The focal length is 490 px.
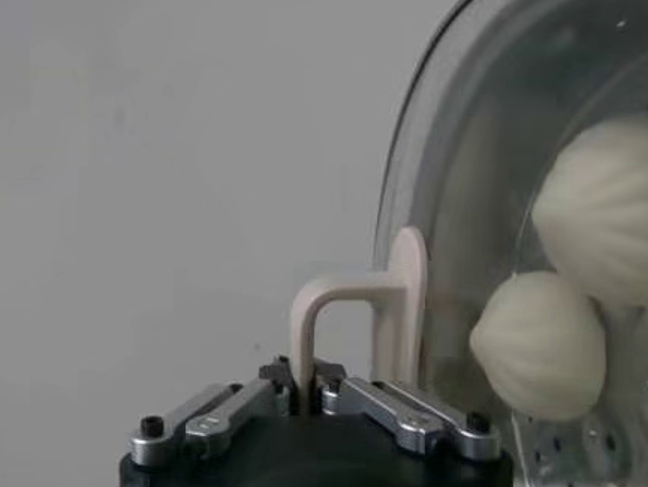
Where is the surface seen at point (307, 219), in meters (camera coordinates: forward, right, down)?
(0.489, -0.018, -0.023)

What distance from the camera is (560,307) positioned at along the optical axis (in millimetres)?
252

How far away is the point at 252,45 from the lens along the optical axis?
46.6 centimetres

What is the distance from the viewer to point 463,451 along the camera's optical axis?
160mm

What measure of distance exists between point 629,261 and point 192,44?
16.05 inches

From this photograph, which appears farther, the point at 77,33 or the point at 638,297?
the point at 77,33

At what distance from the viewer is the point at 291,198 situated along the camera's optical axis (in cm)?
48.5

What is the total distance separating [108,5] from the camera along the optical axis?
0.447m

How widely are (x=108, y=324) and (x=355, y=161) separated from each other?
0.295 metres

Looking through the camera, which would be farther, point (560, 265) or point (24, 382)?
point (24, 382)

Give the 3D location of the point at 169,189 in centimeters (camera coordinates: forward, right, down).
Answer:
(47.0, -15.1, -5.3)

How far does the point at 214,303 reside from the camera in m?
0.486

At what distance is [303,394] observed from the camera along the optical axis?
21.0 centimetres

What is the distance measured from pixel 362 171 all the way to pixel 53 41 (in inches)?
12.69

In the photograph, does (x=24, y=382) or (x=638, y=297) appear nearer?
(x=638, y=297)

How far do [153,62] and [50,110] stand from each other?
111 millimetres

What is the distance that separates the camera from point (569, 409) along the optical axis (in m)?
0.252
